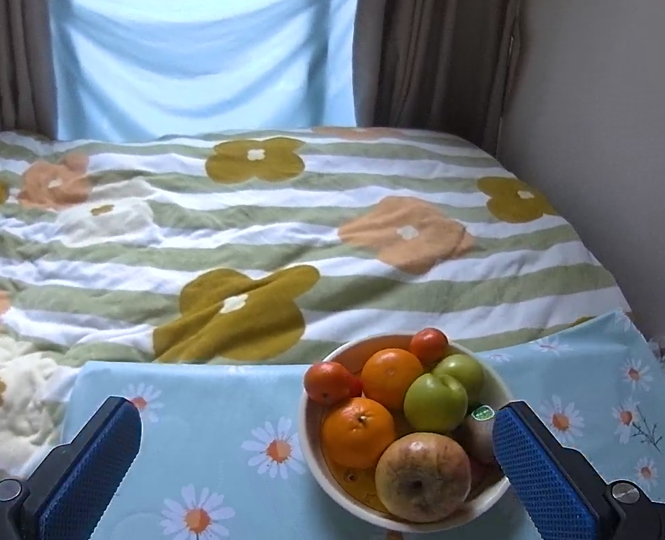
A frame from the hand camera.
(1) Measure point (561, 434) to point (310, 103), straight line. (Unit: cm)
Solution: Looks like 143.0 centimetres.
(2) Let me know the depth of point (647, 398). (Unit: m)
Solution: Close to 0.393 metres.
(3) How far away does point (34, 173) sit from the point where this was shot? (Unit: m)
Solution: Estimated at 0.984 metres.
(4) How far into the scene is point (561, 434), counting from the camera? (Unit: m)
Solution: It's 0.362 metres away.
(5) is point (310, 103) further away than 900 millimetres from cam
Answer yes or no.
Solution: Yes.
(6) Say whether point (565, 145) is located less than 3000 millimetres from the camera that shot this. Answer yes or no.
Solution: Yes.
